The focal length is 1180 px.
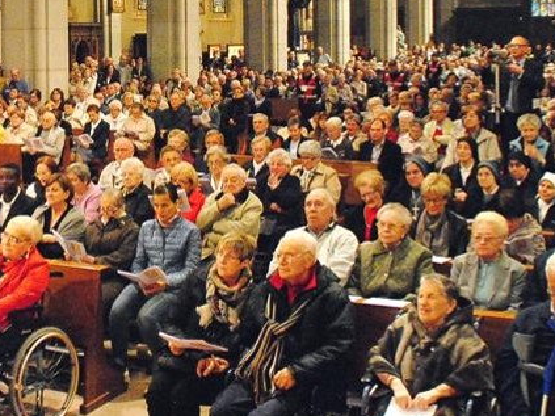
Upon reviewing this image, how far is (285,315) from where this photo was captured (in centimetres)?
586

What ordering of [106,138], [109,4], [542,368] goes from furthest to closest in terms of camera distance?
1. [109,4]
2. [106,138]
3. [542,368]

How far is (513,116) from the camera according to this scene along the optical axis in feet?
45.8

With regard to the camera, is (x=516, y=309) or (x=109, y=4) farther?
(x=109, y=4)

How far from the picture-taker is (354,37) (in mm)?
45090

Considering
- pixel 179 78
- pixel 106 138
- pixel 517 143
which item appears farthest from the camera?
pixel 179 78

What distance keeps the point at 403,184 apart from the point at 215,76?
11.0 meters

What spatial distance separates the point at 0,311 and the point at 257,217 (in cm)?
226

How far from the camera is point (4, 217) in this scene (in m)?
8.84

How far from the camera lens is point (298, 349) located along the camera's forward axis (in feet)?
19.0

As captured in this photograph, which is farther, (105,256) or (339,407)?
(105,256)

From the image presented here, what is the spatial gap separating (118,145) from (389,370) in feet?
18.3

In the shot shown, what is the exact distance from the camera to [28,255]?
22.4 feet

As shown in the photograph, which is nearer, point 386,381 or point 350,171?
point 386,381

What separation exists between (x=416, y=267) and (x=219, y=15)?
34.1 metres

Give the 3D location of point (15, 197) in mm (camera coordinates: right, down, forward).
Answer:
(-2027, -80, 8981)

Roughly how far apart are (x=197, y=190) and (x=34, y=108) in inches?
333

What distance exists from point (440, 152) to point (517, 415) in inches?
299

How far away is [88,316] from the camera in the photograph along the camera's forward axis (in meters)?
7.16

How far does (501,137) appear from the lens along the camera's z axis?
13.4 metres

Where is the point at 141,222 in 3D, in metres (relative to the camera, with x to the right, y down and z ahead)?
(-0.99, 0.11, 8.52)

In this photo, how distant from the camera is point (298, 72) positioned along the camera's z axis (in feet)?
77.8

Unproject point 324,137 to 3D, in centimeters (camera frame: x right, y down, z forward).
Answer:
(53, -80, 1339)
